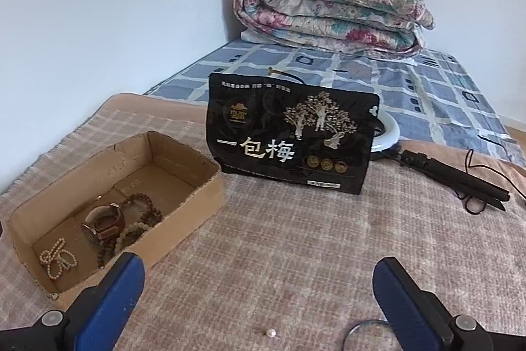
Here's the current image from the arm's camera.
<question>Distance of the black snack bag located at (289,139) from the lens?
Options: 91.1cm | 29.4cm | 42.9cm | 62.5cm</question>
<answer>42.9cm</answer>
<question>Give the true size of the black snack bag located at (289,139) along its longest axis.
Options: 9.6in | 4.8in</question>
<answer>9.6in</answer>
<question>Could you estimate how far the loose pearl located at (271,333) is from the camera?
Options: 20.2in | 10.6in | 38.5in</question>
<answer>10.6in</answer>
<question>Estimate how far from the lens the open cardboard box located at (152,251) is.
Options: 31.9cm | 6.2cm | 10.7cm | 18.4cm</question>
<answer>31.9cm</answer>
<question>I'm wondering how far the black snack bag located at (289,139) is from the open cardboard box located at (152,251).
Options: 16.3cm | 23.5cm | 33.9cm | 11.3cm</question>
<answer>23.5cm</answer>
